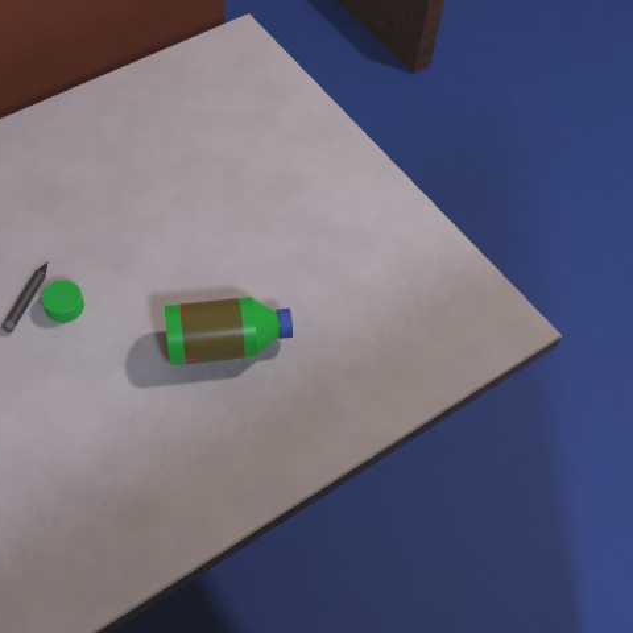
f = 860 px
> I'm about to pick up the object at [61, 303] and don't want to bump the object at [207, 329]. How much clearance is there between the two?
9.3cm.
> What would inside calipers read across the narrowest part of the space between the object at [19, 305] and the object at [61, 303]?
1.4cm.
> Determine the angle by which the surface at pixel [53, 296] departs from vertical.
90 degrees.
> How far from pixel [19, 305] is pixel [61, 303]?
4.7cm.
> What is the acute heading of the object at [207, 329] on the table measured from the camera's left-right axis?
9 degrees.
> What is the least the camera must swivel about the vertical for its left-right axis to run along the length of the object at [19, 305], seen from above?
72 degrees.
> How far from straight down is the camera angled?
32 degrees.
